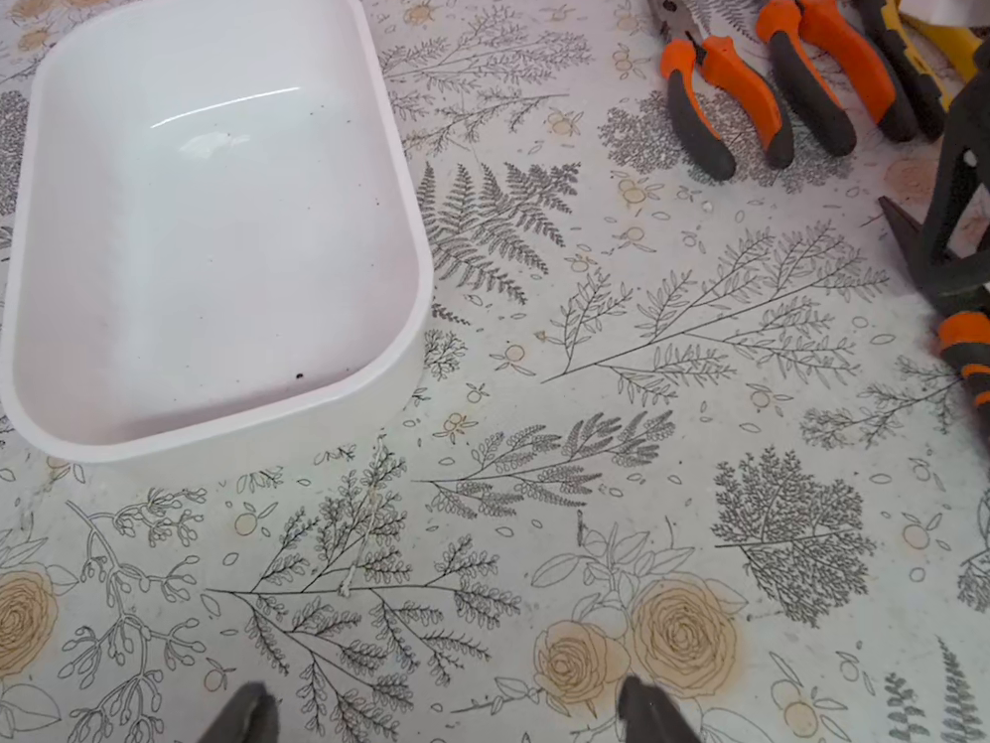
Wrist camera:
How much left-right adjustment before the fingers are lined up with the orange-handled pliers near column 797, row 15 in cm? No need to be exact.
18cm to the right, roughly.
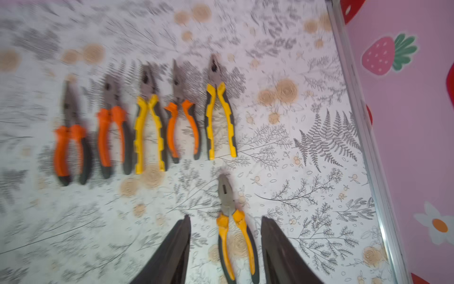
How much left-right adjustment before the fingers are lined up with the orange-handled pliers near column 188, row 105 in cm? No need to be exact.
6cm to the left, roughly.
